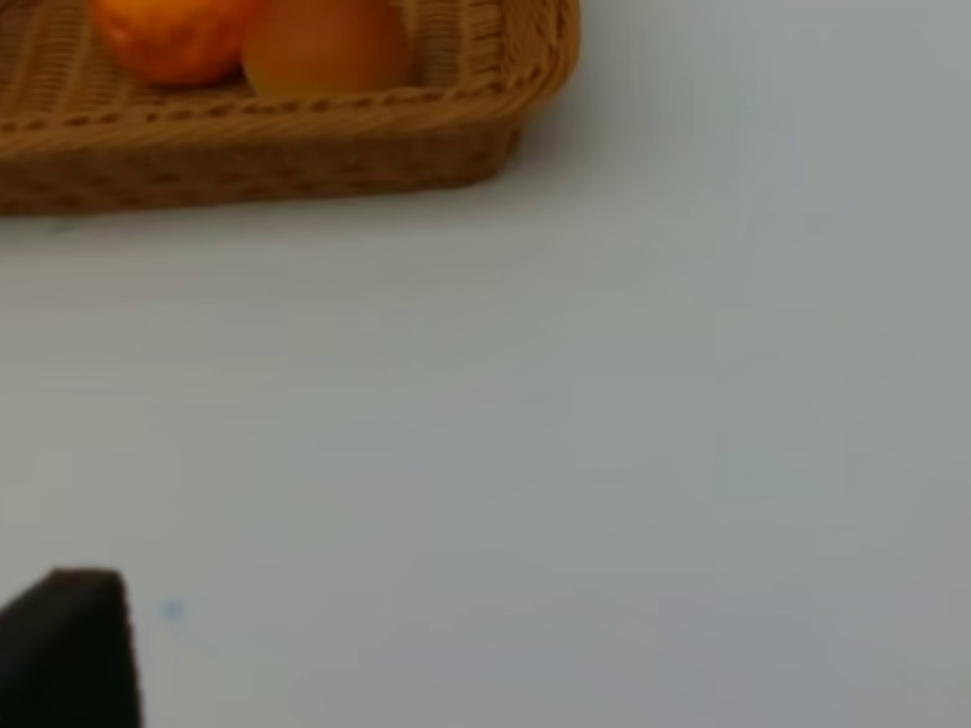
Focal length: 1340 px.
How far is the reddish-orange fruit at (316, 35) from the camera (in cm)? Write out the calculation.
Physical size ≈ 6.5 cm
Edges: (246, 35), (408, 35)
Size in the image = 408 − 246 = 162 px
Distance = focal length × physical size / size in the image = 1340 × 6.5 / 162 = 53.8 cm
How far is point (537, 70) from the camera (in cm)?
49.3
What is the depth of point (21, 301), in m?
0.527
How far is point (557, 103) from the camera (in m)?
0.587
